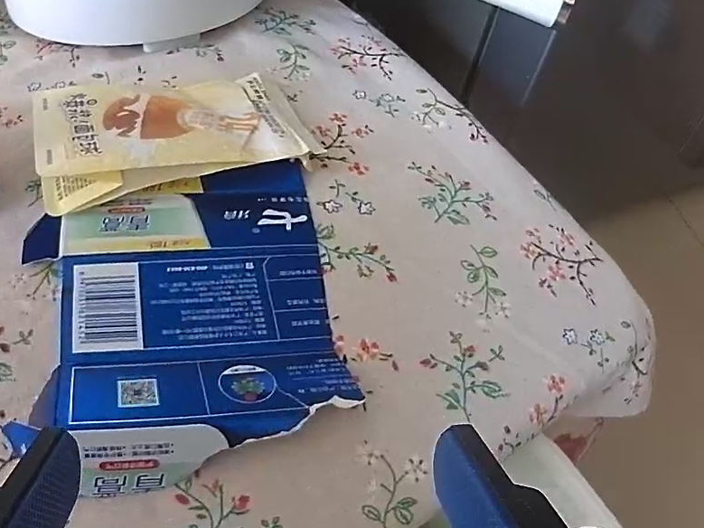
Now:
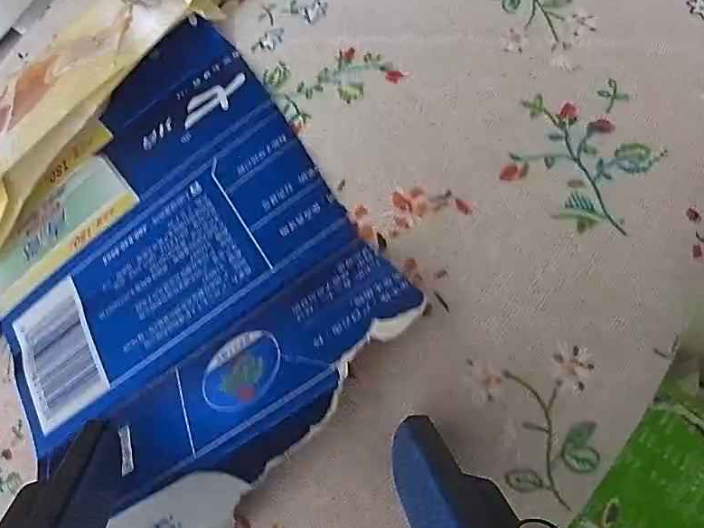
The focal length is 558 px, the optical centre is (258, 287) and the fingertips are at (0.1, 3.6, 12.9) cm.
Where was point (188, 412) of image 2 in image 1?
[206, 389]
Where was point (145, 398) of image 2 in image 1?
[169, 367]
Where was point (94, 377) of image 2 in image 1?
[132, 337]
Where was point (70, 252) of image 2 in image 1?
[143, 248]
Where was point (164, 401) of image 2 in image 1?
[185, 376]
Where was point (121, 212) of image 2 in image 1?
[194, 247]
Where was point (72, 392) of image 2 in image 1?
[109, 337]
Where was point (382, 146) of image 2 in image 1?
[367, 312]
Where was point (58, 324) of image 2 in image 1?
[114, 287]
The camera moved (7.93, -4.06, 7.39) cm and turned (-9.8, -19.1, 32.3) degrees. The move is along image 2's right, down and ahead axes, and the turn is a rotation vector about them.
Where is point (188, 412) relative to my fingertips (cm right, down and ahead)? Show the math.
Match in image 1: (206, 389)
Lens distortion: small
Without the rotation = (206, 389) rotated by (9.8, 19.1, -32.3) degrees = (423, 258)
Shift in x = 423 - 188 = 235 px
Pixels from centre = 423 - 258 = 165 px
Depth = (focal length · move right - pixels from centre · move ahead) / shift = (558 · 7.93 - 165 · 7.39) / 235 = (4424.94 - 1219.35) / 235 = 3205.59 / 235 = 13.6 cm
Right of the camera = (x - centre x) · depth / focal length = (188 - 258) · 13.6 / 558 = -1.7 cm
Down from the camera = (y - centre y) · depth / focal length = (412 - 287) · 13.6 / 558 = 3.0 cm
Offset = (right, down, depth) - fingertips = (-1.7, 3.0, 13.6) - (0.1, 3.6, 12.9) = (-1.8, -0.6, 0.7) cm
If I closed now, would that point be between the fingertips? maybe
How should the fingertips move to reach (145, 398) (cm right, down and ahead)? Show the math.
Match in image 1: (169, 367)
Lens distortion: small
Without the rotation = (169, 367) rotated by (9.8, 19.1, -32.3) degrees = (378, 259)
Shift in x = 378 - 145 = 233 px
Pixels from centre = 378 - 258 = 120 px
Depth = (focal length · move right - pixels from centre · move ahead) / shift = (558 · 7.93 - 120 · 7.39) / 233 = (4424.94 - 886.8) / 233 = 3538.14 / 233 = 15.2 cm
Right of the camera = (x - centre x) · depth / focal length = (145 - 258) · 15.2 / 558 = -3.1 cm
Down from the camera = (y - centre y) · depth / focal length = (398 - 287) · 15.2 / 558 = 3.0 cm
Offset = (right, down, depth) - fingertips = (-3.1, 3.0, 15.2) - (0.1, 3.6, 12.9) = (-3.2, -0.6, 2.3) cm
If I closed now, would that point be between the fingertips? no
